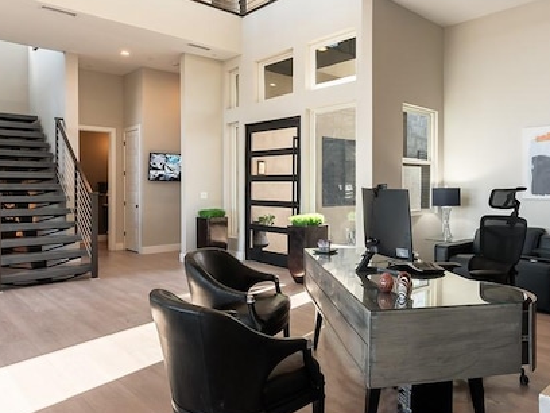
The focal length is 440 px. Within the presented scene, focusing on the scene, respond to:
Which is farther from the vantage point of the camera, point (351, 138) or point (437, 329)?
point (351, 138)

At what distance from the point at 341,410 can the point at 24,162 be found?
7.06m

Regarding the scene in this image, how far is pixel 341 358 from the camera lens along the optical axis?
2.49 metres

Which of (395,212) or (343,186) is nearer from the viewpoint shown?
(395,212)

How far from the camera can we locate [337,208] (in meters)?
6.59

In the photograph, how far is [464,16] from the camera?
19.7 ft

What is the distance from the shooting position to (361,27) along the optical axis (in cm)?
536

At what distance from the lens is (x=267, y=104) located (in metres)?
7.30

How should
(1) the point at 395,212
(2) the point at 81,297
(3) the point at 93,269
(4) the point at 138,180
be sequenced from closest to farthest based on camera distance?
(1) the point at 395,212 → (2) the point at 81,297 → (3) the point at 93,269 → (4) the point at 138,180

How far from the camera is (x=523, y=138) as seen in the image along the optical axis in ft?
18.6

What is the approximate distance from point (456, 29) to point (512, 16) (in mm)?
751

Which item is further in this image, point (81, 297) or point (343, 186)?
point (343, 186)

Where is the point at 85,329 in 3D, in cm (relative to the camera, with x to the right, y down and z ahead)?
(-179, 116, 412)

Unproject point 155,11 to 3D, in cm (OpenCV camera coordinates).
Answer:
(-182, -297, 658)

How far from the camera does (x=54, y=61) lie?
8189mm

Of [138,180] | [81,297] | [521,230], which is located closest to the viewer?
[521,230]

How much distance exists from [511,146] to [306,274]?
12.5 feet

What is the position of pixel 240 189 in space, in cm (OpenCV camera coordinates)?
(-63, -31, 791)

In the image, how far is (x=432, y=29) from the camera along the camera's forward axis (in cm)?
618

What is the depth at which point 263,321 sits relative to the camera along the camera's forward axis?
3.00m

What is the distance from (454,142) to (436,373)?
4.98 m

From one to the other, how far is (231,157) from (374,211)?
564cm

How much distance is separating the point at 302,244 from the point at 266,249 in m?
1.71
